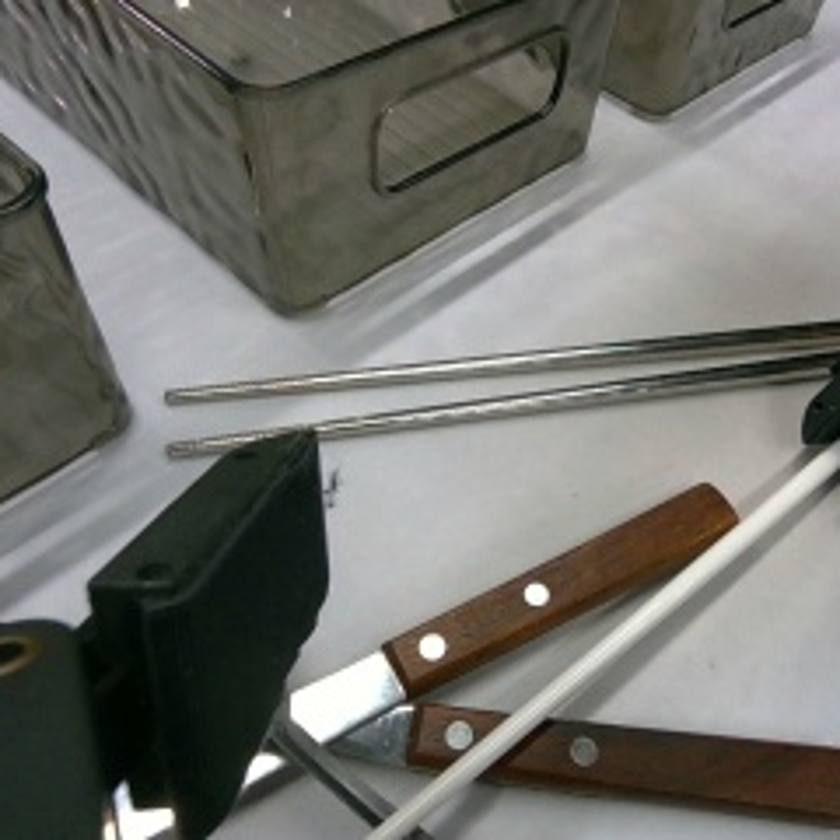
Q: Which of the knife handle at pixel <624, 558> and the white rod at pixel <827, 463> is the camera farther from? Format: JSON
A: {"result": "white rod"}
